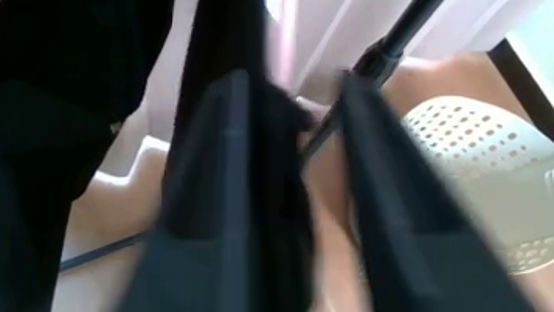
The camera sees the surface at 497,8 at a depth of 49.5 inches.
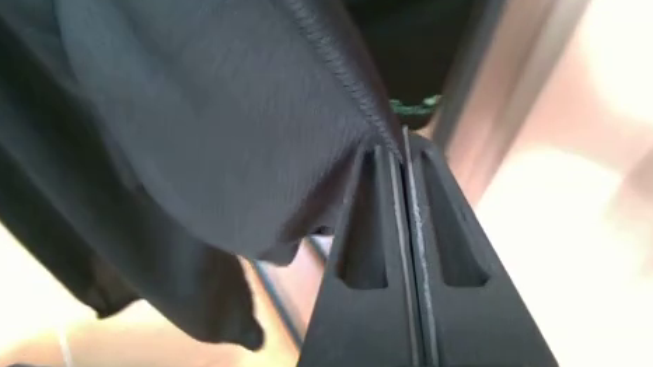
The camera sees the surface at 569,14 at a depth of 18.7 inches.
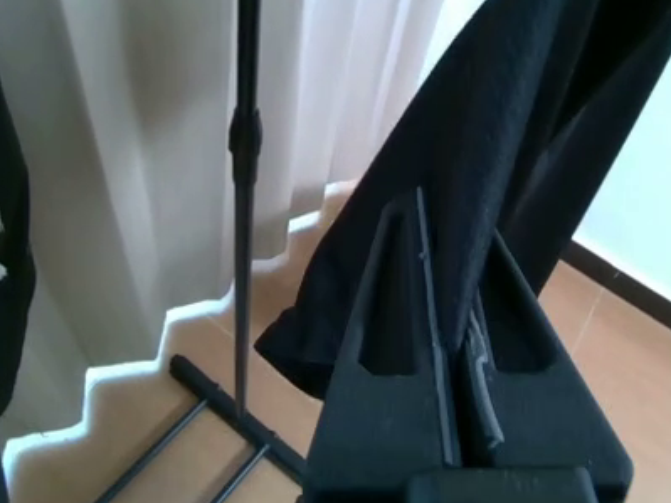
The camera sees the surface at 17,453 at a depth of 43.9 inches.
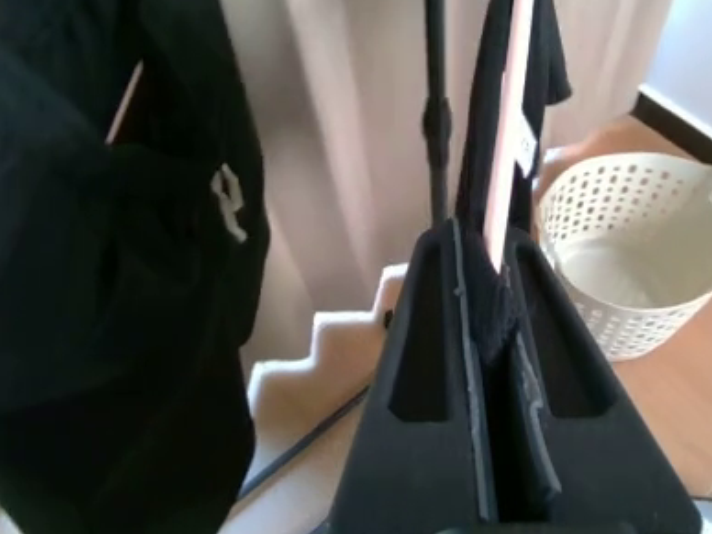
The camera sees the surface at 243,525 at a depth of 49.0 inches.
